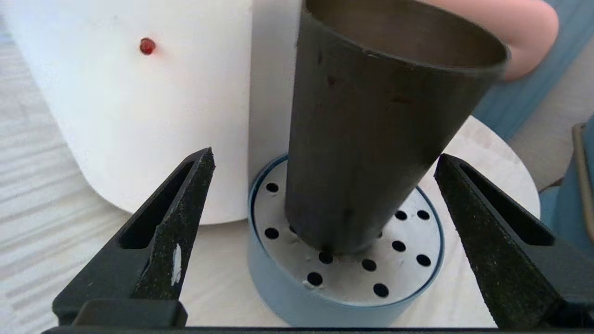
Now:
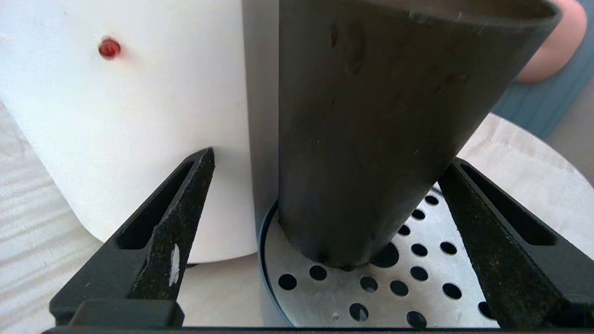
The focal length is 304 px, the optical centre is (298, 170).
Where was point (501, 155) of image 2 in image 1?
[461, 146]
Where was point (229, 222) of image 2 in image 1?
[226, 186]
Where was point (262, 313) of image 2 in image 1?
[249, 265]
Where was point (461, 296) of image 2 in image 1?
[403, 249]
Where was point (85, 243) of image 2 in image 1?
[95, 200]
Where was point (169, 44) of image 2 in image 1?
[195, 44]
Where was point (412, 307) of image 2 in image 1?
[365, 254]
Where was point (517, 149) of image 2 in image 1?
[476, 141]
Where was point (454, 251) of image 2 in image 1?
[403, 217]
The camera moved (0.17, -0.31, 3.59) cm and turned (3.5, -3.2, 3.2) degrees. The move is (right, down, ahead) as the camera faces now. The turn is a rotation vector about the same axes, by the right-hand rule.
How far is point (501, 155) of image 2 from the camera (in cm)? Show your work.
Match in image 1: (461, 146)
Lens distortion: small
With the camera's turn undone = (461, 146) rotated by (-3.5, 3.2, -3.2) degrees = (482, 154)
Parallax in x = 482 − 501 = -19 px
Pixels from centre = 482 − 298 = 184 px
Depth = (focal length × move right − pixels from centre × move ahead) ÷ parallax = (304 × 0.17 − 184 × 3.59) ÷ (-19) = (51.68 − 660.56) ÷ (-19) = -608.88 ÷ (-19) = 32.0 cm
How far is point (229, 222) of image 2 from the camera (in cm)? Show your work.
Match in image 1: (226, 186)
Lens distortion: small
With the camera's turn undone = (226, 186) rotated by (-3.5, 3.2, -3.2) degrees = (245, 208)
Parallax in x = 245 − 229 = 16 px
Pixels from centre = 245 − 298 = -53 px
Depth = (focal length × move right − pixels from centre × move ahead) ÷ parallax = (304 × 0.17 − (-53) × 3.59) ÷ 16 = (51.68 − (-190.27)) ÷ 16 = 241.95 ÷ 16 = 15.1 cm
